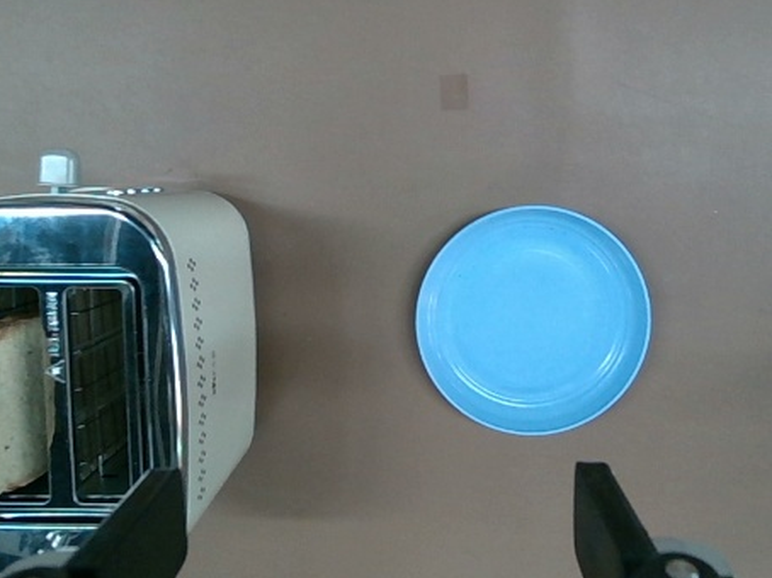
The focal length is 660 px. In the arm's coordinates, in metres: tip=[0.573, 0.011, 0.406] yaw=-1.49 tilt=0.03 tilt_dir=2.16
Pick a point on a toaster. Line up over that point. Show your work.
Toaster: at (199, 310)
Going straight down, the gripper lands at: (428, 253)
Error right in the image ≈ -0.149 m
Error up in the image ≈ -0.016 m
Image right, in the arm's axes = (cos(yaw), sin(yaw)) = (cos(-1.49), sin(-1.49)) = (0.081, -0.997)
Image up, in the arm's axes = (-sin(yaw), cos(yaw)) = (0.997, 0.081)
Move = error right · image right + error up · image up = -0.149 · (0.081, -0.997) + (-0.016) · (0.997, 0.081) = (-0.028, 0.147) m
Target = tip + move = (0.573, 0.011) + (-0.028, 0.147) = (0.545, 0.158) m
Length of the move = √((-0.028)² + 0.147²) = 0.150 m
Already lined up (within 0.02 m)? 0.150 ≥ 0.02, so no
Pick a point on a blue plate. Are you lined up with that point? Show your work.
Blue plate: at (533, 320)
Going straight down, the gripper lands at: (428, 253)
Error right in the image ≈ 0.089 m
Error up in the image ≈ -0.059 m
Image right, in the arm's axes = (cos(yaw), sin(yaw)) = (cos(-1.49), sin(-1.49)) = (0.081, -0.997)
Image up, in the arm's axes = (-sin(yaw), cos(yaw)) = (0.997, 0.081)
Move = error right · image right + error up · image up = 0.089 · (0.081, -0.997) + (-0.059) · (0.997, 0.081) = (-0.052, -0.094) m
Target = tip + move = (0.573, 0.011) + (-0.052, -0.094) = (0.521, -0.083) m
Length of the move = √((-0.052)² + (-0.094)²) = 0.107 m
Lined up (within 0.02 m)? 0.107 ≥ 0.02, so no
